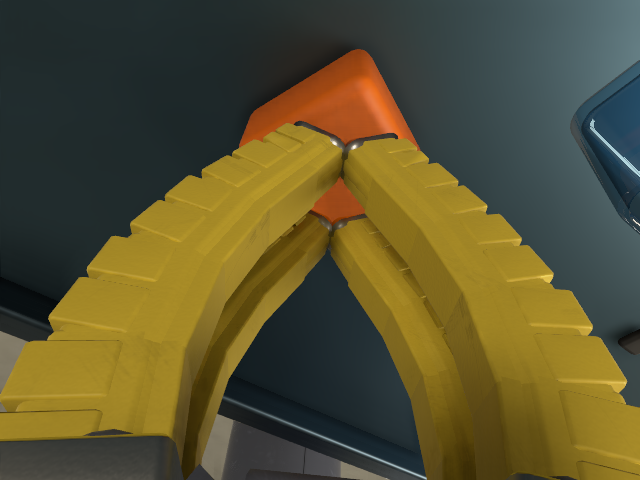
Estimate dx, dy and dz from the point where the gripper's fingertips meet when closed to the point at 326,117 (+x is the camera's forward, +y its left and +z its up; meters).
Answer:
(0.007, 0.003, 0.027)

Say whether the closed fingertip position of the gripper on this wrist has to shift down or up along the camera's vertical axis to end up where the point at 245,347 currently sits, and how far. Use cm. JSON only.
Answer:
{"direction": "down", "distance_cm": 4.4}

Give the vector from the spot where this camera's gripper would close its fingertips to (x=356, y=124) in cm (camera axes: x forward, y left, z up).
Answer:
(0.8, -0.7, 2.5)

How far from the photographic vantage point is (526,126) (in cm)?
19.1

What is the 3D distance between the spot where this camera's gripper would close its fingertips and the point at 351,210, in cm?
3.3

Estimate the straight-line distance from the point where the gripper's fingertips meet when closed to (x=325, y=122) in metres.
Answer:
0.027

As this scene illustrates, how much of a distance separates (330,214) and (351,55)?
6.1 centimetres

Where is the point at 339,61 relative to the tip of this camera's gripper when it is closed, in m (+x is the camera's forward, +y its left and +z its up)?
(0.021, -0.002, 0.053)

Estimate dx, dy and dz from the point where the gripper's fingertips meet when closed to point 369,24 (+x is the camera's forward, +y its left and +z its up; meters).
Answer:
(0.022, -0.013, 0.067)

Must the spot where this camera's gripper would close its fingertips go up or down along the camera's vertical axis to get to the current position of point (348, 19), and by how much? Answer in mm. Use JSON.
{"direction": "up", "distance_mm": 68}

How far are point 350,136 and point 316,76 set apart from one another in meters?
0.032

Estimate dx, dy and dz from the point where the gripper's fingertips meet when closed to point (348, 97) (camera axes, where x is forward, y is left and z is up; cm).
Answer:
(0.2, -0.4, 3.3)

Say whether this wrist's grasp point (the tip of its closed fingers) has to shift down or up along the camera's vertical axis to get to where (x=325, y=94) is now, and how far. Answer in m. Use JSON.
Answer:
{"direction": "up", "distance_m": 0.035}

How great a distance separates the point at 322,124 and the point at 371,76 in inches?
0.92

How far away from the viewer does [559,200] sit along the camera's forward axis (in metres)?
0.215

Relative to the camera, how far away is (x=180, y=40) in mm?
175

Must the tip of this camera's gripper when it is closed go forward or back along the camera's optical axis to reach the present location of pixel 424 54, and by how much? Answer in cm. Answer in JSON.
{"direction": "forward", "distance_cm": 2.8}

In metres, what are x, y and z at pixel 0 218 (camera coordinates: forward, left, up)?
(0.240, 0.175, 0.012)

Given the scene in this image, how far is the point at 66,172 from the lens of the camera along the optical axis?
0.716 feet

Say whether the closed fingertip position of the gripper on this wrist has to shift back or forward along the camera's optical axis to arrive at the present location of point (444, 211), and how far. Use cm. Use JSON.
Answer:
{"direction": "back", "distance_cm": 4.0}
